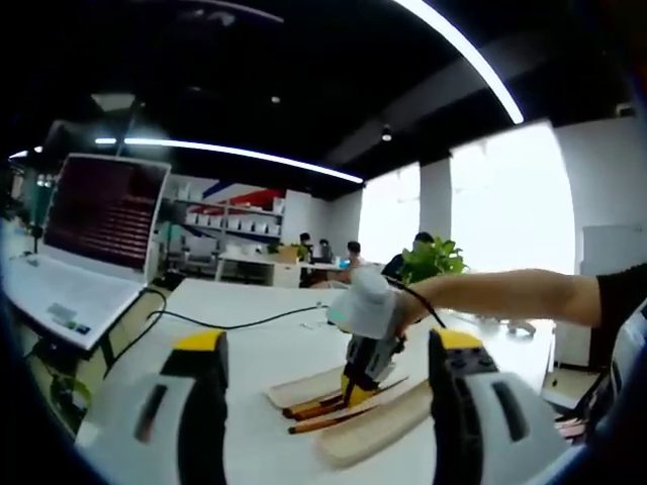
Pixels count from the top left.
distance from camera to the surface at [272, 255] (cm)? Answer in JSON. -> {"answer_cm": 321.4}
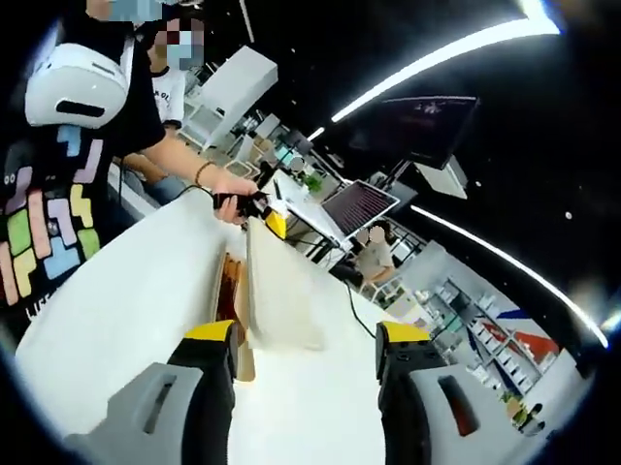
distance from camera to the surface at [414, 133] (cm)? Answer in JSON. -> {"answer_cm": 68.6}
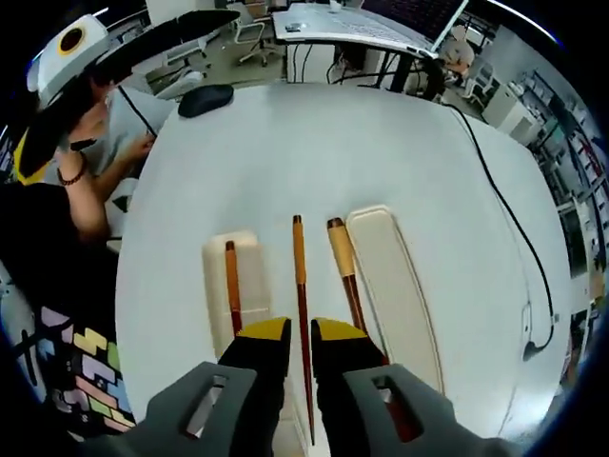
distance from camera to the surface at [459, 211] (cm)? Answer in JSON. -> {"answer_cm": 20.5}
